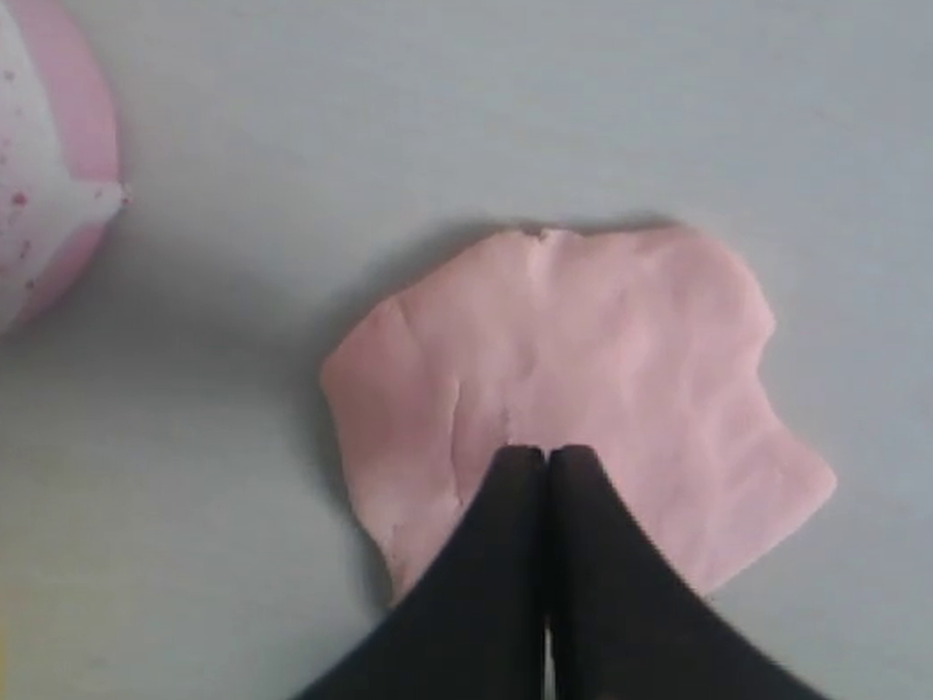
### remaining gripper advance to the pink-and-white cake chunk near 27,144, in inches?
0.6 in

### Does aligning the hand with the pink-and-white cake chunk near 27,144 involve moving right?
No

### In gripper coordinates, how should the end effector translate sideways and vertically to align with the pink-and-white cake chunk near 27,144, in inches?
2.7 in left / 1.9 in up

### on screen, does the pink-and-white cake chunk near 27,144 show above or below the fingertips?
Above

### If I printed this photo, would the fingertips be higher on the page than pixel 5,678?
Yes

